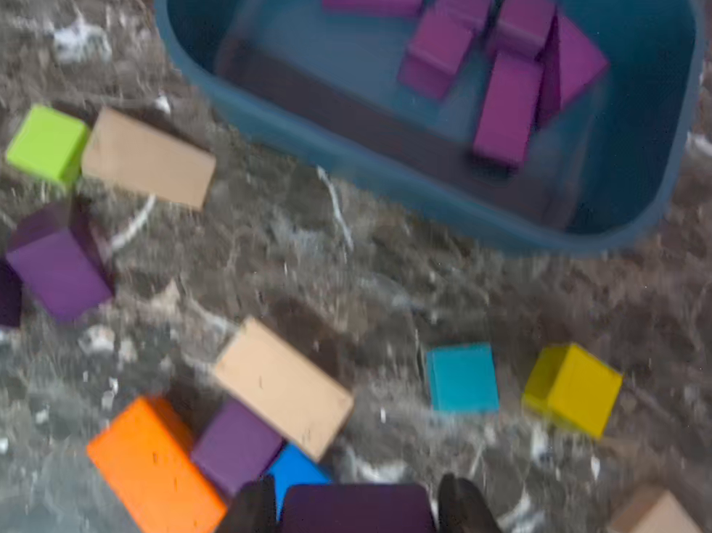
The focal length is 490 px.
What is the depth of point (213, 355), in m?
0.245
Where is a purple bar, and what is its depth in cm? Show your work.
Pixel: (512, 90)
Edges: (496, 161), (522, 58)
Size in pixels = sqrt((522 - 496)**2 + (161 - 58)**2) = 106 px
Physical size ~ 6.1 cm
Depth = focal length * physical size / size in pixels = 490 * 6.1 / 106 = 28.2 cm
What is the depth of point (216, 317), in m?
0.249
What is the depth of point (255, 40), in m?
0.284
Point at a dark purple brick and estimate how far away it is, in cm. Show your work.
Pixel: (53, 253)
Edges: (33, 213), (88, 309)
Size in pixels = sqrt((88 - 33)**2 + (309 - 213)**2) = 111 px
Physical size ~ 5.2 cm
Depth = focal length * physical size / size in pixels = 490 * 5.2 / 111 = 23.0 cm
